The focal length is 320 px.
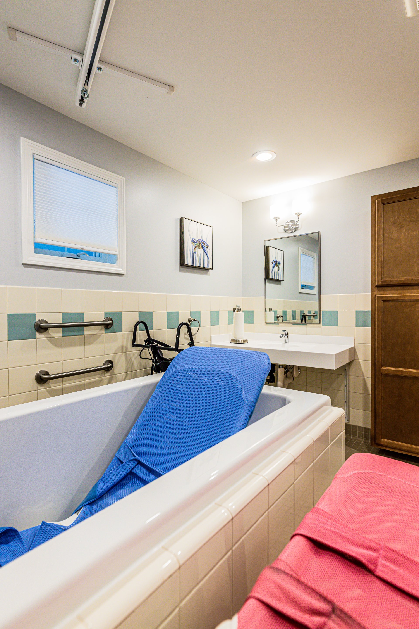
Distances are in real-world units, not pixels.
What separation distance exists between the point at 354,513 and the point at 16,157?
7.19 feet

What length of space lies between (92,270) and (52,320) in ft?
1.38

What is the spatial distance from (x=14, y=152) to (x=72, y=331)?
1.04 meters

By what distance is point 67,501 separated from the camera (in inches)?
54.4

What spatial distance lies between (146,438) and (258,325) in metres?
2.23

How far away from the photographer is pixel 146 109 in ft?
6.35

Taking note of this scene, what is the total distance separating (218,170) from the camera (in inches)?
109

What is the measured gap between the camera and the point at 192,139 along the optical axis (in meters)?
2.27

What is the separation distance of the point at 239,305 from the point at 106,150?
1.98 m

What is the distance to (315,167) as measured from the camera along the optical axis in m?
2.72

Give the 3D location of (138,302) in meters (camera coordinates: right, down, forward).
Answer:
(-0.53, -0.09, 2.41)

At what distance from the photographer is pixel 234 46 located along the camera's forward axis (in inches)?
58.8

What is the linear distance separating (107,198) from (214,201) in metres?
1.26

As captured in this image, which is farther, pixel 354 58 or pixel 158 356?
pixel 158 356

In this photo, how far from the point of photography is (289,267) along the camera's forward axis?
3.21 m

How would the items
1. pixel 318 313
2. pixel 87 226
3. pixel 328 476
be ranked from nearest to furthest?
pixel 328 476 < pixel 87 226 < pixel 318 313

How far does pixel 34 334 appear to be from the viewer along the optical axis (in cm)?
182

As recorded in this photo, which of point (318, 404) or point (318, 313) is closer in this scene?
point (318, 404)

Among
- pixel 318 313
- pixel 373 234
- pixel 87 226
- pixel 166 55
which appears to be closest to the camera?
pixel 166 55

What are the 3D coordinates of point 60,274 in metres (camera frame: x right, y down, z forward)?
(-0.91, -0.25, 1.97)

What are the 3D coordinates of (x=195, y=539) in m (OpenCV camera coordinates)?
(-0.03, 0.47, 0.67)

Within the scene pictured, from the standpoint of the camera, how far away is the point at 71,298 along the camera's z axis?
78.7 inches
